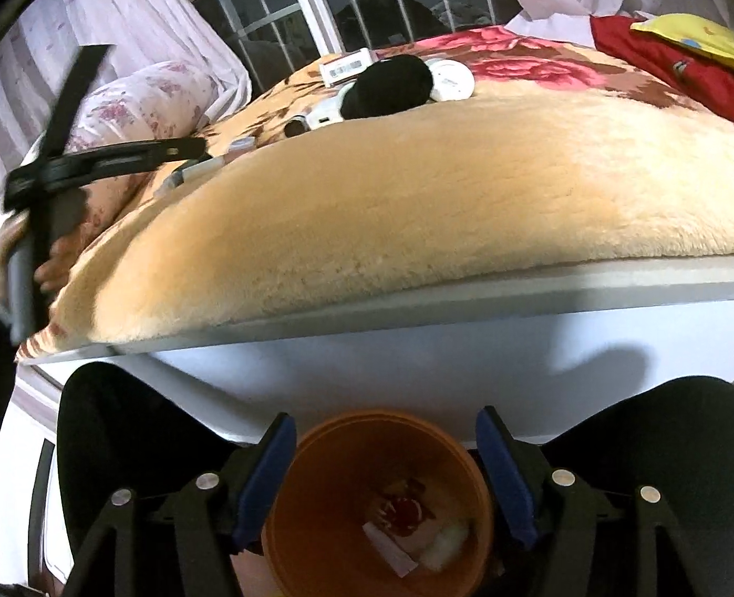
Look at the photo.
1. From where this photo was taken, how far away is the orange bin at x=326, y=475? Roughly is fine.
37 centimetres
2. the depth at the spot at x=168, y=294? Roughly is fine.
18 centimetres
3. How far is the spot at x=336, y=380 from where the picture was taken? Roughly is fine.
29 centimetres
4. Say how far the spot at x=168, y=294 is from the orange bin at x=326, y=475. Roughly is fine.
31 centimetres
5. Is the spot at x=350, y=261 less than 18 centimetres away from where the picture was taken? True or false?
true
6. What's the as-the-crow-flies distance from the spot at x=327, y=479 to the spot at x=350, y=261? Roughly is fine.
35 centimetres
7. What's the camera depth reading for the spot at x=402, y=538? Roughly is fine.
40 centimetres
